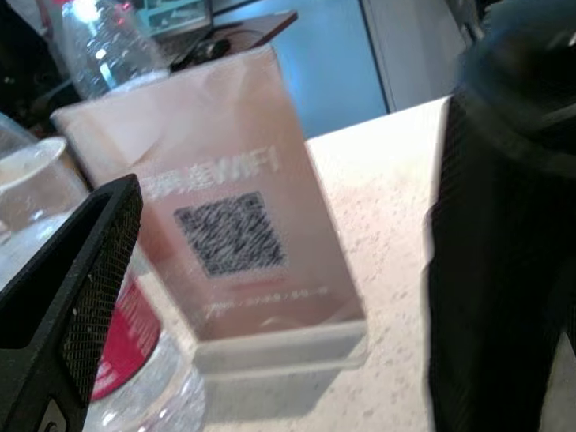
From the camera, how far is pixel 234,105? 0.209 m
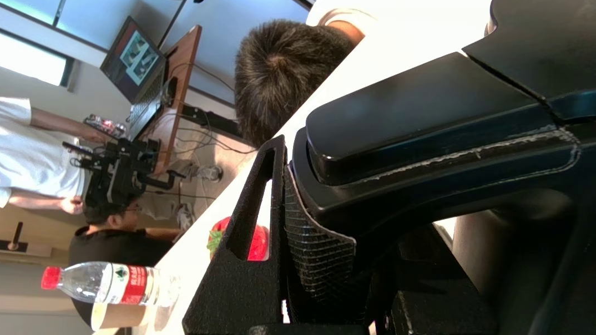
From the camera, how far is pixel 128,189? 1.088 m
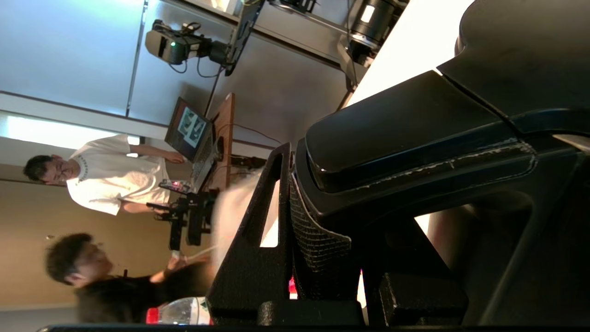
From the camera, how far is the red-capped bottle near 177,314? 0.590 m
